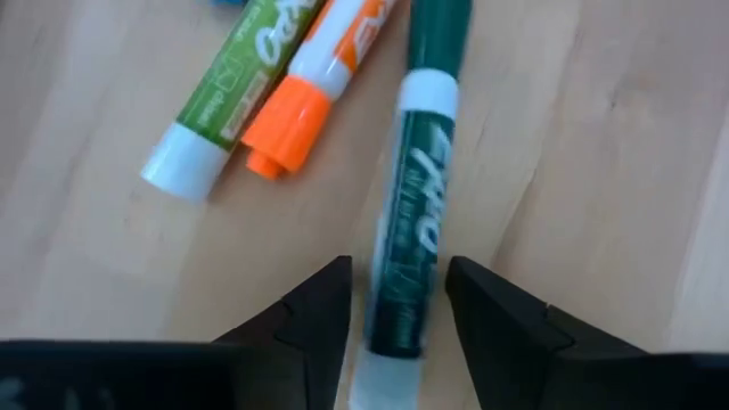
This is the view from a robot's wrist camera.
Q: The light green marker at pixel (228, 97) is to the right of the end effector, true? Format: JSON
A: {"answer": false}
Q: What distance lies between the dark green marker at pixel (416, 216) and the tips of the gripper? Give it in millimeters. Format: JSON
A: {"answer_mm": 23}
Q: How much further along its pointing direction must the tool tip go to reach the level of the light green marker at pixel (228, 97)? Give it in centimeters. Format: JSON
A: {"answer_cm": 1.0}
